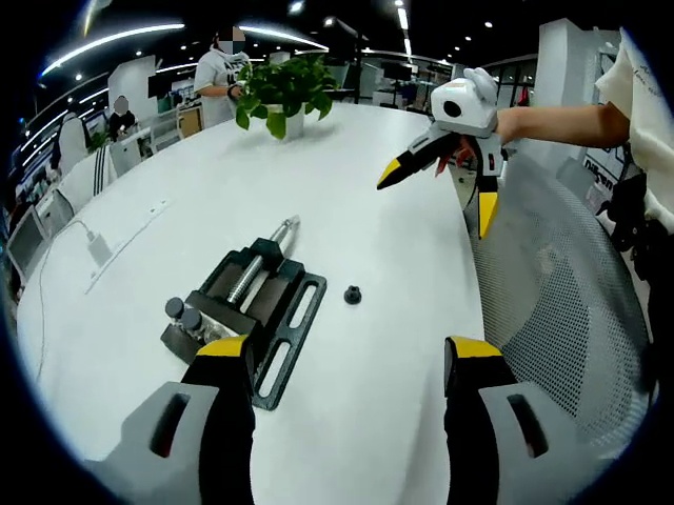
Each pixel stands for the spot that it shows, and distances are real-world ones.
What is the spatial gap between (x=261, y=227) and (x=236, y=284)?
5.54 inches

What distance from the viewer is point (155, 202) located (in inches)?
14.43

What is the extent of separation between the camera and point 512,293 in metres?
0.22

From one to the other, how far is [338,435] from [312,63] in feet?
2.68

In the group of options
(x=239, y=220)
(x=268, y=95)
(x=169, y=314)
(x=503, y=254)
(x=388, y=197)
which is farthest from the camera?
(x=268, y=95)

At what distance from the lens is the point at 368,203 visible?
37.2 cm

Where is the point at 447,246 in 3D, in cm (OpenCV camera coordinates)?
(14.8, 0.2, 30.2)

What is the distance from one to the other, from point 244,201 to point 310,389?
32.4 cm

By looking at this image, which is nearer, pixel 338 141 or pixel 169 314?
pixel 169 314

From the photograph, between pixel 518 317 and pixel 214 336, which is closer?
pixel 214 336

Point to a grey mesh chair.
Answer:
(548,296)

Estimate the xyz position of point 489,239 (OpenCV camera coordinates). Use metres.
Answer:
(0.223, -0.010, 0.295)

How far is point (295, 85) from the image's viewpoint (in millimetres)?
522

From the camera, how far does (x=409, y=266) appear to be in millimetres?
269

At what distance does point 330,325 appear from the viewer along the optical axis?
205 mm

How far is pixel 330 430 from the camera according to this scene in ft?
0.43

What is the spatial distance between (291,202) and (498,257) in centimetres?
33.8

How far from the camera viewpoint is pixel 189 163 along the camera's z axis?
53.6cm
